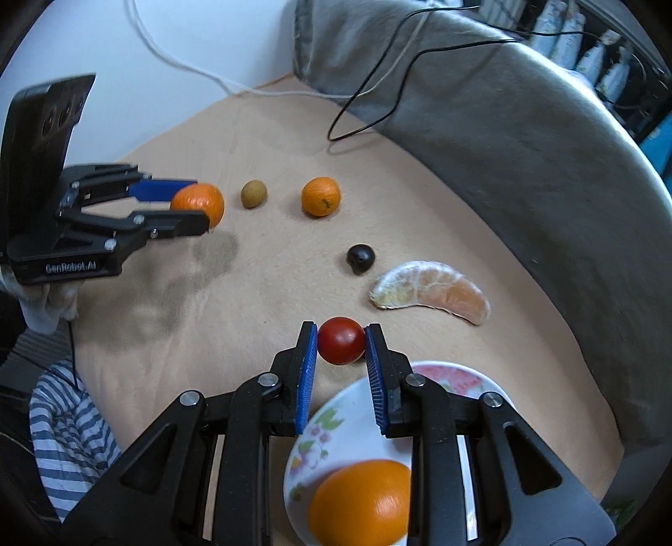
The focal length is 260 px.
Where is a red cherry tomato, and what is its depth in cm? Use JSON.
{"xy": [341, 345], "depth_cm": 11.9}
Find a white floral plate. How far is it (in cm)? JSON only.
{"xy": [336, 424], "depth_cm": 14.5}
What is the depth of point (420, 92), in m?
0.227
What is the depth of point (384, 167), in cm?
27.8
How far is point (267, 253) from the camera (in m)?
0.220
